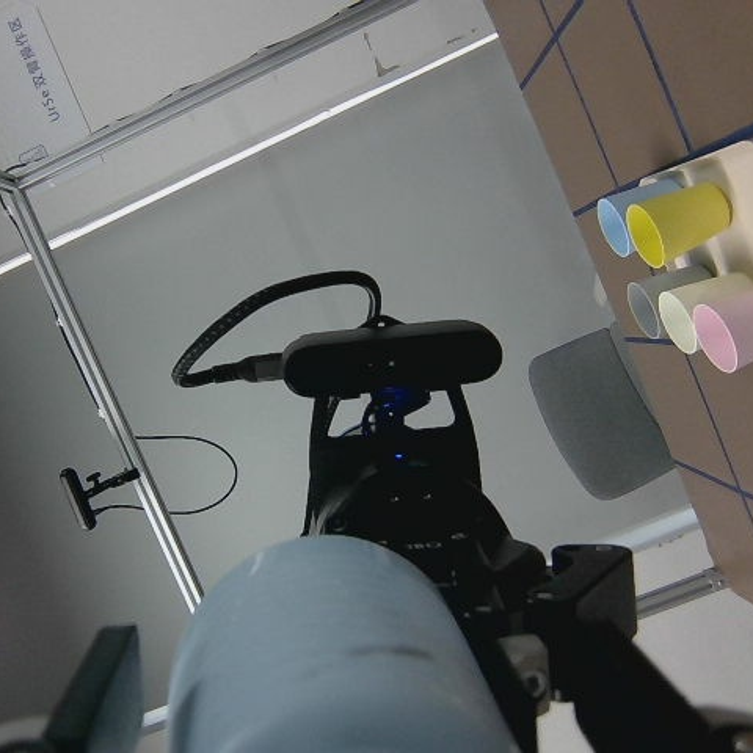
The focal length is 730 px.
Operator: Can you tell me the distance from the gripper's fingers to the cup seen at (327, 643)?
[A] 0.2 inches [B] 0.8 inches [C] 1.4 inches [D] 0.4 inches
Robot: C
